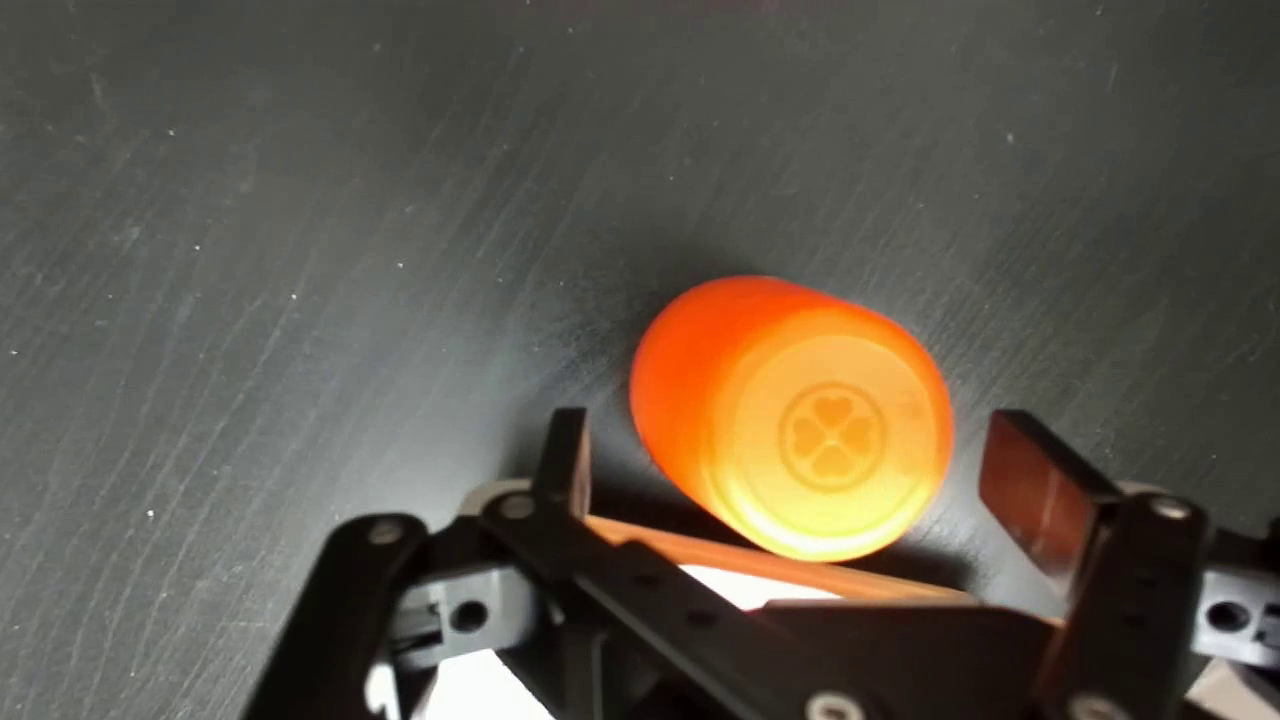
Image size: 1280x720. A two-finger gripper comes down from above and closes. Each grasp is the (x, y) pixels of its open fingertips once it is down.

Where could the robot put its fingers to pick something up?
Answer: [[711, 549], [860, 271]]

